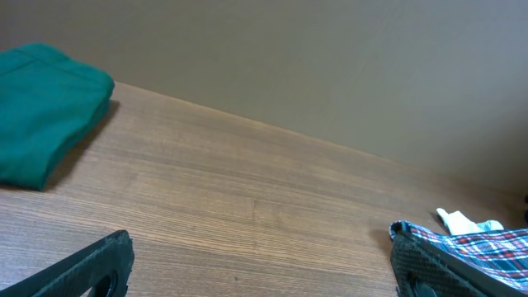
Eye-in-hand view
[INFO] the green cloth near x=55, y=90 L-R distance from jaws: 290 mm to the left.
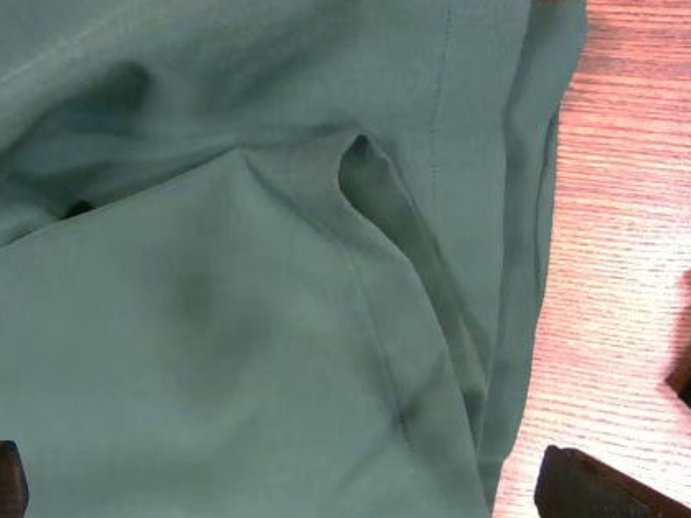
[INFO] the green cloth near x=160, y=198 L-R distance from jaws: 46 mm to the left.
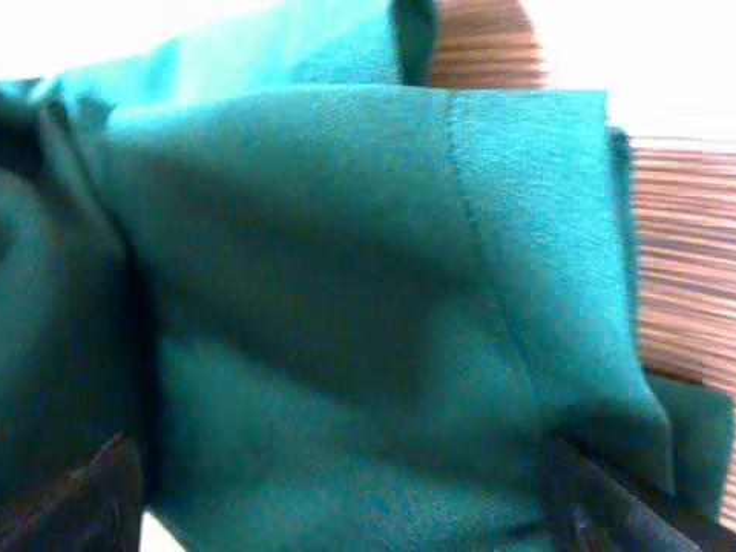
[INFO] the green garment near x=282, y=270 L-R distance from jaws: 16 mm to the left.
